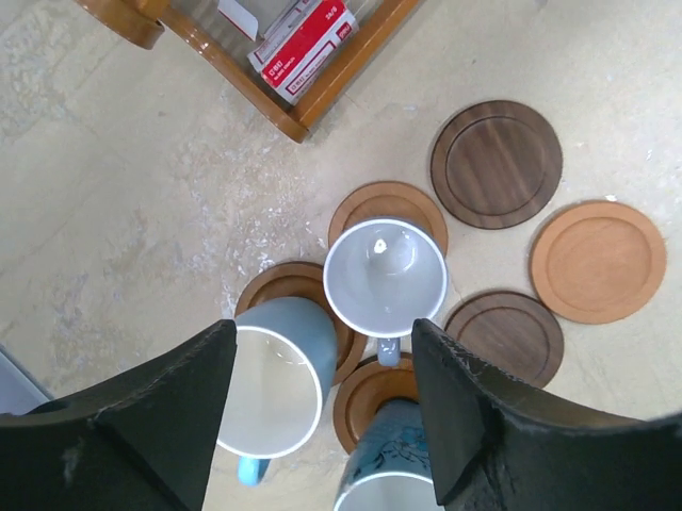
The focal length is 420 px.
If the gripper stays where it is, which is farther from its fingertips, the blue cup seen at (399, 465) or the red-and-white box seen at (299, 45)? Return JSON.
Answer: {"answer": "red-and-white box"}
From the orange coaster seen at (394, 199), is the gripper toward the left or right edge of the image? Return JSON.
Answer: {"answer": "left"}
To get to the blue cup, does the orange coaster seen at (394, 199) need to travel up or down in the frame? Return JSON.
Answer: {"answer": "down"}
